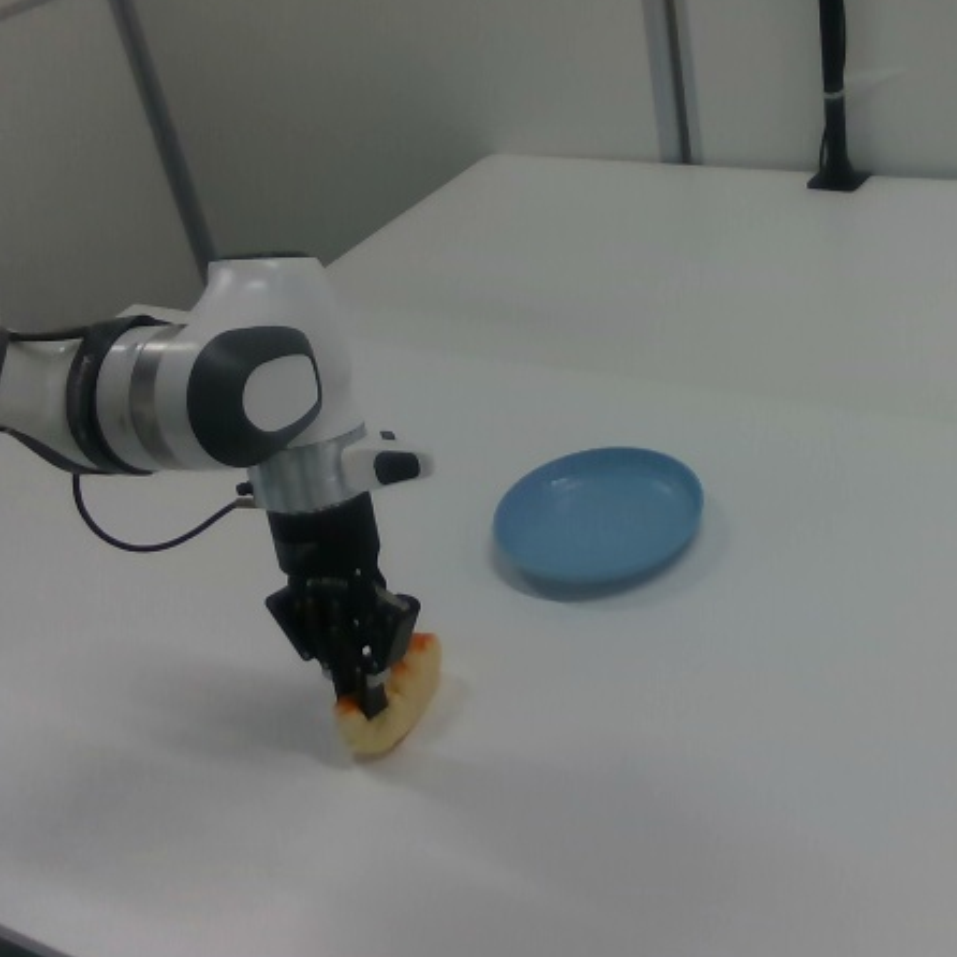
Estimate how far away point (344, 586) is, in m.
0.965
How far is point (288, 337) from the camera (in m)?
0.863
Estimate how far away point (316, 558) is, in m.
0.938
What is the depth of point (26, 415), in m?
0.817
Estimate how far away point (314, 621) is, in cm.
98.5
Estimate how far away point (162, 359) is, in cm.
81.3
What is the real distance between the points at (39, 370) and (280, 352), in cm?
14.9
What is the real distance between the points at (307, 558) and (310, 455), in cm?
8.0
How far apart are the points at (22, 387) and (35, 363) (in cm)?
1.9
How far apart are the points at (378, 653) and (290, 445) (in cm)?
17.3
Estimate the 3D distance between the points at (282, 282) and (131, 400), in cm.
12.8
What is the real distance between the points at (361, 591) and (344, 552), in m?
0.034
